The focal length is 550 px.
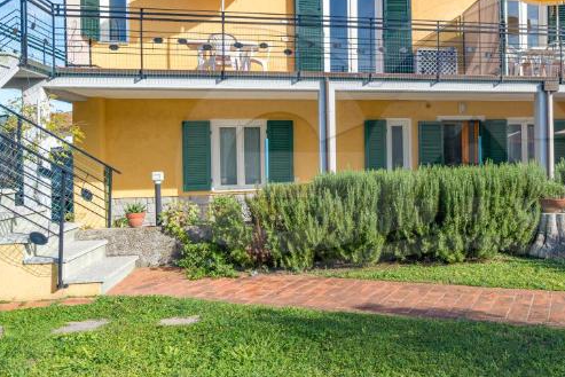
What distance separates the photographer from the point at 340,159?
13.1 m

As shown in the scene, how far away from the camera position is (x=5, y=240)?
22.0ft

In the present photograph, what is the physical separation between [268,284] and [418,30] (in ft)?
25.3

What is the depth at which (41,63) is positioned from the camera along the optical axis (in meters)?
10.5

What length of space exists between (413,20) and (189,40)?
509 centimetres

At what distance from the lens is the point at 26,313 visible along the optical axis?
598 centimetres

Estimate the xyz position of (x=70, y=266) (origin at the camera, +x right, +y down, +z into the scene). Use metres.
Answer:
(-2.36, 0.88, 6.96)

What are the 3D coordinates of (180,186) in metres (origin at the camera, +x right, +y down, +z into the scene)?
(-2.15, -0.08, 12.90)

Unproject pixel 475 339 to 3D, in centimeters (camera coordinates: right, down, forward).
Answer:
(151, 118, 418)

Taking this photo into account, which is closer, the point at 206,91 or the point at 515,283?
the point at 515,283

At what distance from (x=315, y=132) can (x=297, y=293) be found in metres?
7.19

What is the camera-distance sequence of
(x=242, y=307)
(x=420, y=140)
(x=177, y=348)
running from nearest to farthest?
(x=177, y=348) → (x=242, y=307) → (x=420, y=140)

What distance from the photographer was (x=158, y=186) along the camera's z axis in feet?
30.5

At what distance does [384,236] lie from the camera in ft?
25.2

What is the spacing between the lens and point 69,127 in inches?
419

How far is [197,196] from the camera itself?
42.1ft

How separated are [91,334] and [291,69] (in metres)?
8.51

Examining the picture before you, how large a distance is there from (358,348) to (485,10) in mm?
10295

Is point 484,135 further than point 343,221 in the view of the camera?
Yes

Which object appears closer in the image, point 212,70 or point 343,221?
point 343,221

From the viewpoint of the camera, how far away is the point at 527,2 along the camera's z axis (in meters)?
12.3

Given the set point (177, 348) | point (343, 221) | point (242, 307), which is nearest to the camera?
point (177, 348)

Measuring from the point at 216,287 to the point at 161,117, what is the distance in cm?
680
